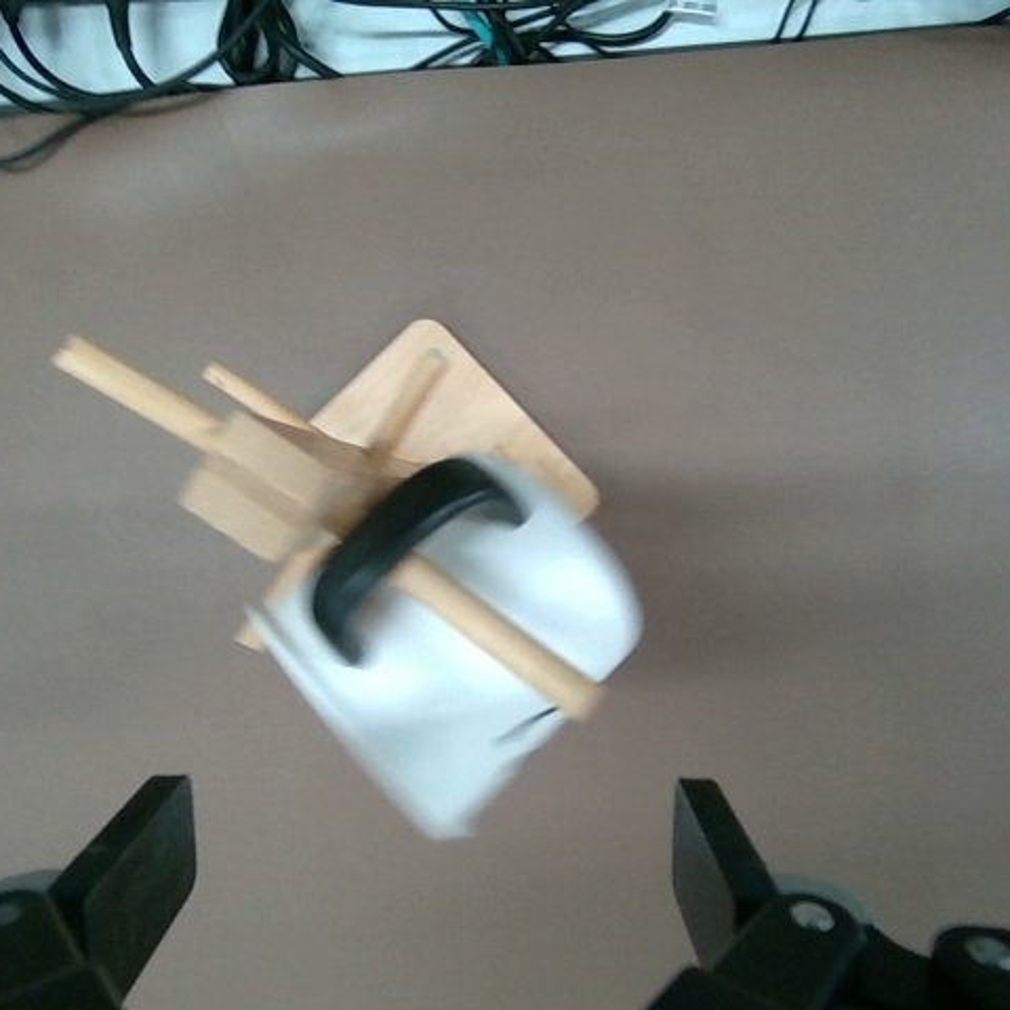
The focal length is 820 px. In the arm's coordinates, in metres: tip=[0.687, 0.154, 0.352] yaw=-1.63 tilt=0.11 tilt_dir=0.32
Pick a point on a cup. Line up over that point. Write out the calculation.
Cup: pixel (461, 665)
Where the gripper would land: (462, 732)
Gap right in the image ≈ 0.001 m
Gap up in the image ≈ 0.020 m
Image right, in the arm's axes = (cos(yaw), sin(yaw)) = (cos(-1.63), sin(-1.63)) = (-0.059, -0.998)
Image up, in the arm's axes = (-sin(yaw), cos(yaw)) = (0.998, -0.059)
Move = gap right * image right + gap up * image up = 0.001 * (-0.059, -0.998) + 0.020 * (0.998, -0.059) = (0.020, -0.002) m
Goal = tip + move = (0.687, 0.154) + (0.020, -0.002) = (0.707, 0.152) m
Distance to move = sqrt(0.020^2 + (-0.002)^2) = 0.02010 m
Lined up before moving (within 0.02 m)? 0.02010 >= 0.02, so no
